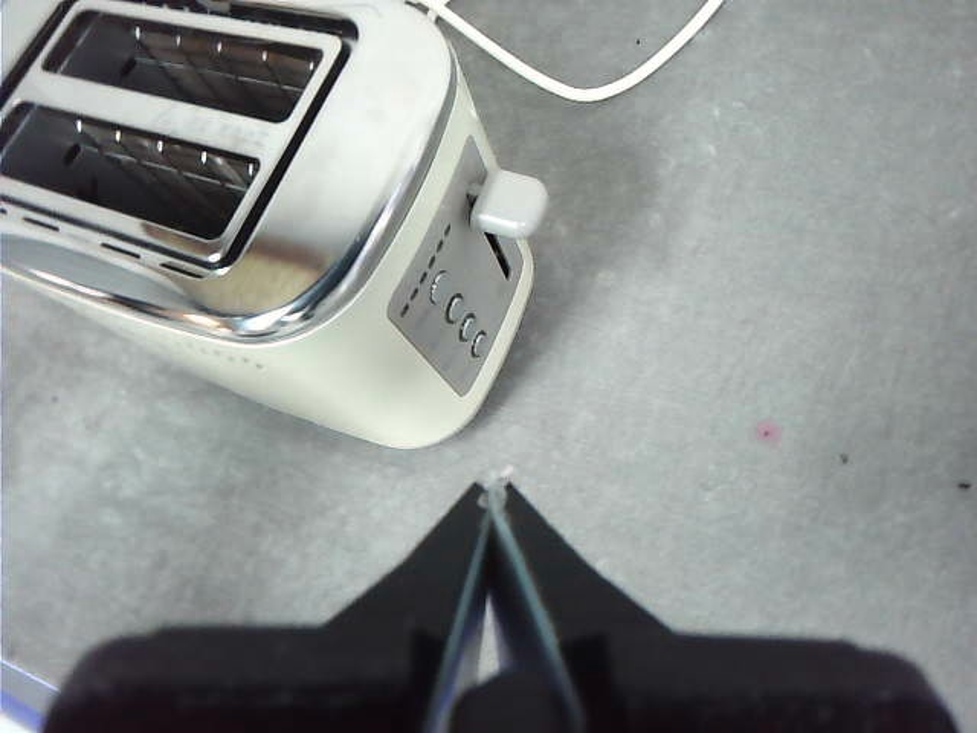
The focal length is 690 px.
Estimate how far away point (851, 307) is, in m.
0.373
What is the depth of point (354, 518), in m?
0.396
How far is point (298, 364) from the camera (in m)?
0.263
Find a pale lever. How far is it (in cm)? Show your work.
Pixel: (507, 203)
Edges: (502, 235), (519, 175)
Span in the image = √((519 - 502)² + (235 - 175)²) = 62 px
Physical span ≈ 2.7 cm
Distance = focal length × physical span / span in the image = 690 × 2.7 / 62 = 30.0 cm
